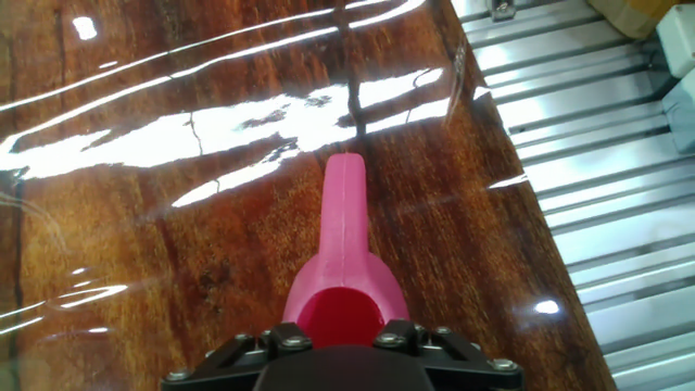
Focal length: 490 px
Pixel (381, 90) is how far from the camera? Tell me briefly.
Roughly 22.6 inches.

Pixel (38, 98) and pixel (585, 301): which of them is farther from the lens? Tell me briefly.
Pixel (38, 98) is deeper.

Where along the depth axis is pixel (85, 338), counting from the camera? Tell me briefly.
It's about 19.2 inches away.

How far do you reckon pixel (38, 98) is from pixel (381, 90)? Tell me briefly.
Straight line: 16.1 inches.

Let me check the distance from pixel (85, 338) to pixel (615, 116). Tell me briefly.
~23.9 inches

Estimate the distance from the camera to pixel (484, 278). Tell me briefly.
Maybe 19.3 inches.

